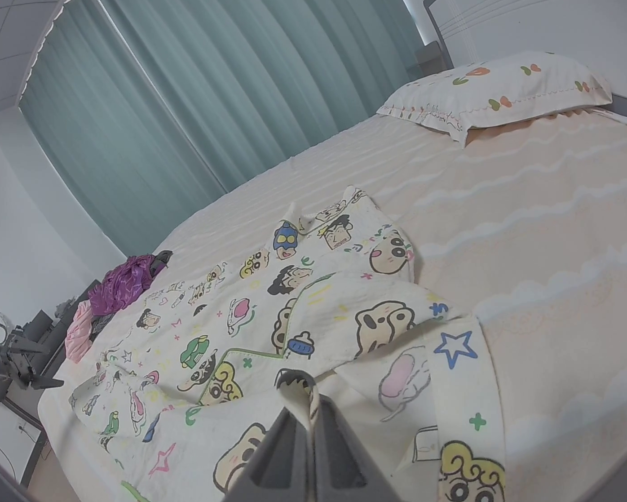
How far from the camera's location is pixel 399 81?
1247 mm

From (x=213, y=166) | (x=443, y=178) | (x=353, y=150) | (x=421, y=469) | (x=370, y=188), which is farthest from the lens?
(x=213, y=166)

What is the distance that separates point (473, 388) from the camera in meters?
0.088

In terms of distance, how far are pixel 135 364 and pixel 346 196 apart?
403mm

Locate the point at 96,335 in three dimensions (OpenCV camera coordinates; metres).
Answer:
(-0.760, 0.272, 0.580)

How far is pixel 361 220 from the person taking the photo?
259 millimetres

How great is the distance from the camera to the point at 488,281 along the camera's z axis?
0.453ft

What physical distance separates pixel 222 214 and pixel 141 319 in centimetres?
57.6

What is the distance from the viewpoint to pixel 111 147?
1469 mm

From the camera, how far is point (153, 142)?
1.499 m

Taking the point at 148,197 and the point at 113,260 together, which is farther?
the point at 113,260

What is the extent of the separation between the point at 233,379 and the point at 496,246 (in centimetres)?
22.7

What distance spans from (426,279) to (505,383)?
0.094 m

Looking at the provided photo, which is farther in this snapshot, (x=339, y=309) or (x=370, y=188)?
(x=370, y=188)

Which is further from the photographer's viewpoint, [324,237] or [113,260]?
[113,260]

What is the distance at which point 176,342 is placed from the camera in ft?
0.869

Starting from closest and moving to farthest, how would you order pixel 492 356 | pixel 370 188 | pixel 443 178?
1. pixel 492 356
2. pixel 443 178
3. pixel 370 188

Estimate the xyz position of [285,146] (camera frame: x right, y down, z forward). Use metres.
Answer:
(-0.182, -0.700, 1.493)

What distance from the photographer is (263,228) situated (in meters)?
0.456

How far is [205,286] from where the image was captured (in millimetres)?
358

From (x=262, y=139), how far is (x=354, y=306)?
158.6 cm

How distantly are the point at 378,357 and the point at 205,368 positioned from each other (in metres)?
0.158

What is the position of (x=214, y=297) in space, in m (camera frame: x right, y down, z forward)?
(-0.137, 0.063, 0.301)
